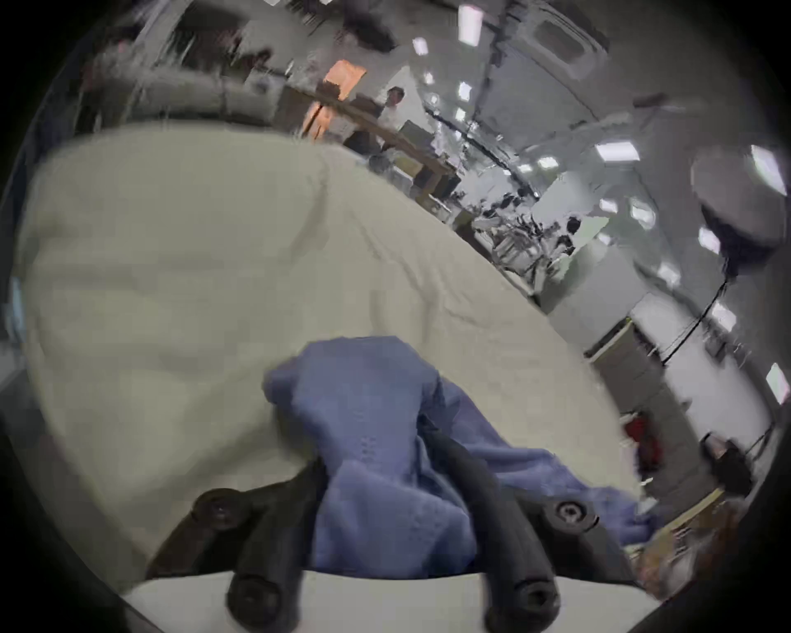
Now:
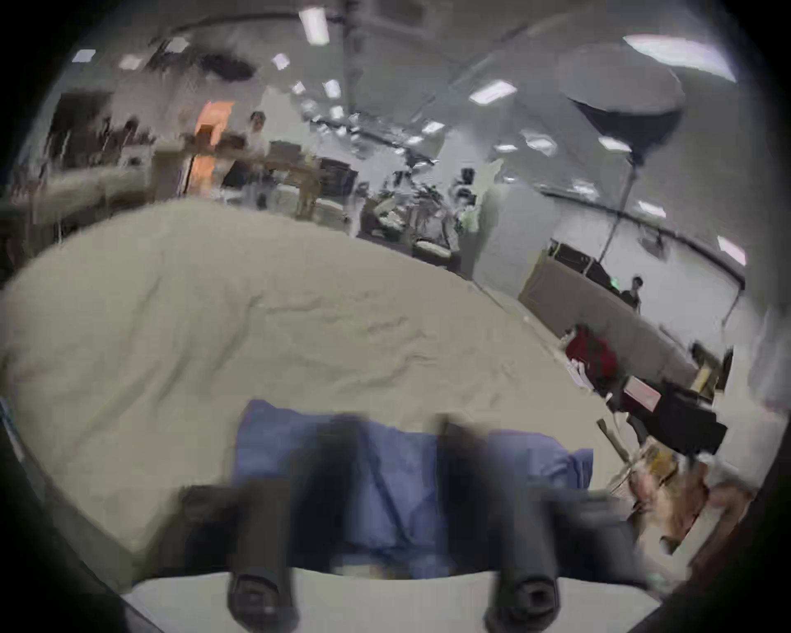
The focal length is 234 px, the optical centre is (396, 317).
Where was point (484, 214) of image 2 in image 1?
[573, 267]
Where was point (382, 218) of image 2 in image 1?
[477, 233]
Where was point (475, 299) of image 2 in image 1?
[561, 358]
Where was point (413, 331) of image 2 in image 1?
[533, 382]
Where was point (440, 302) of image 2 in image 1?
[543, 355]
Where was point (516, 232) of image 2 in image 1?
[598, 296]
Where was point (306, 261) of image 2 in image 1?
[452, 275]
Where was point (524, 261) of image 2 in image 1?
[595, 326]
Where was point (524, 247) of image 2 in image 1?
[600, 314]
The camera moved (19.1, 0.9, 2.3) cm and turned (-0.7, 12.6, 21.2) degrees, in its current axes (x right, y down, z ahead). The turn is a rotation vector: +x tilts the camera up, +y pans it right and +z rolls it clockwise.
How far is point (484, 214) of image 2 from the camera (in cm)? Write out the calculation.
Same point in image 1: (573, 267)
Lens distortion: too large to triangulate
Depth by eye ~ 354.1 cm
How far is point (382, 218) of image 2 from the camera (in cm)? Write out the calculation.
Same point in image 1: (477, 233)
Lens distortion: small
With the camera's turn undone = (477, 233) rotated by (0.7, -12.6, -21.2) degrees = (389, 219)
Parallax in x = 389 - 382 = 7 px, too small to triangulate
Depth by eye ~ 361.3 cm
